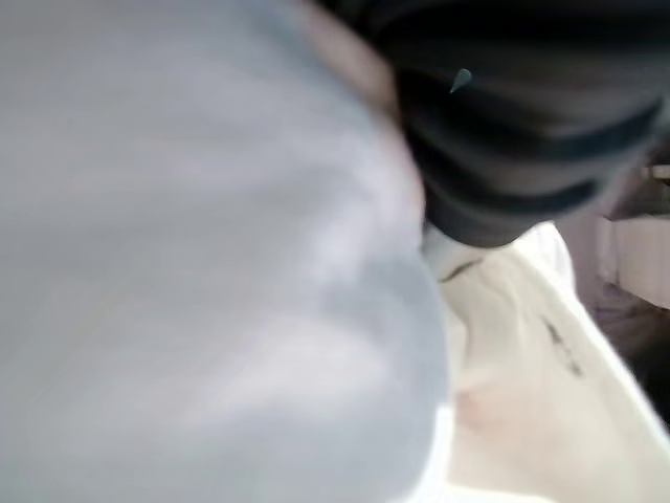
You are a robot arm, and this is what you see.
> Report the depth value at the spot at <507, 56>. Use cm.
In camera coordinates, the spot at <507, 56> has a depth of 7.3 centimeters.
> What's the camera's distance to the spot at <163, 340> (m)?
The spot at <163, 340> is at a depth of 0.067 meters.
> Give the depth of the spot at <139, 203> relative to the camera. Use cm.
The z-distance from the camera to the spot at <139, 203> is 7.6 centimeters.
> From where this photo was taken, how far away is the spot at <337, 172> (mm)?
The depth of the spot at <337, 172> is 67 millimeters.
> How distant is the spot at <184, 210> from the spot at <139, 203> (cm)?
The real-world distance between the spot at <139, 203> and the spot at <184, 210> is approximately 0.9 centimeters.
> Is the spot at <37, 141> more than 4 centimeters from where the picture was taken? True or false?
True.
